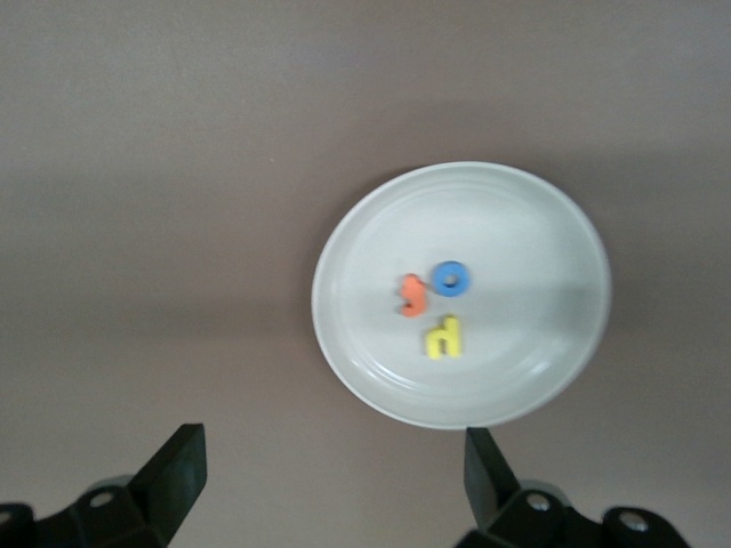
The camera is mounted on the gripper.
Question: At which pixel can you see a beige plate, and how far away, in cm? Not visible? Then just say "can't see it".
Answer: (548,228), 29 cm

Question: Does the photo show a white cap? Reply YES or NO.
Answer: NO

